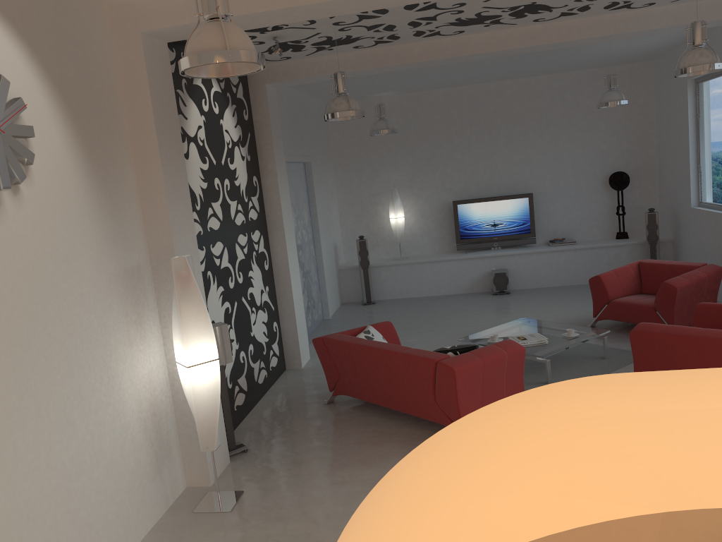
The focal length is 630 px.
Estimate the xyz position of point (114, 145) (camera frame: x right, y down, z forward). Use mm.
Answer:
(-1640, -833, 4162)

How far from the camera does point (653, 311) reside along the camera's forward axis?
698 centimetres

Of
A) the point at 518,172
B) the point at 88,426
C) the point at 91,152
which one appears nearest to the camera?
the point at 88,426

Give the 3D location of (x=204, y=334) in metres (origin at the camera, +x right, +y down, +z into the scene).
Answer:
(-1.06, 0.43, 4.21)

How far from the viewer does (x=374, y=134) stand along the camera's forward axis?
849 centimetres

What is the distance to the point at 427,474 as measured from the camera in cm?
116

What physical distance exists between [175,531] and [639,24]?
6192mm

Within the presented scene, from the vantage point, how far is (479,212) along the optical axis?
10810 mm

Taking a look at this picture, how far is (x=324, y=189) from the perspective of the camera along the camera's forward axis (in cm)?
1042

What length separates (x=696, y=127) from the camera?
8.89m

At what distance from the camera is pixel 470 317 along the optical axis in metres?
8.98

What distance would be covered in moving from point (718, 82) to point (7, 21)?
817cm

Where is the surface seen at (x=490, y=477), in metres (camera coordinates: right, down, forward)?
(0.21, 0.33, 1.00)

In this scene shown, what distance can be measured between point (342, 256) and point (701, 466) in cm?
1059

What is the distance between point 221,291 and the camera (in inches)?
226

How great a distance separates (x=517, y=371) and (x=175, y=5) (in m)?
3.79

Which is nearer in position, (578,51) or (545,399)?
(545,399)

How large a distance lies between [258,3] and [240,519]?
3.41 meters

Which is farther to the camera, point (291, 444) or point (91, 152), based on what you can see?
point (291, 444)

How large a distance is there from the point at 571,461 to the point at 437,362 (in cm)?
387

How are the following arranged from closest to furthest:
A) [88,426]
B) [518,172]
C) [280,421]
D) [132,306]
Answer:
[88,426] → [132,306] → [280,421] → [518,172]

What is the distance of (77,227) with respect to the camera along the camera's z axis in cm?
369
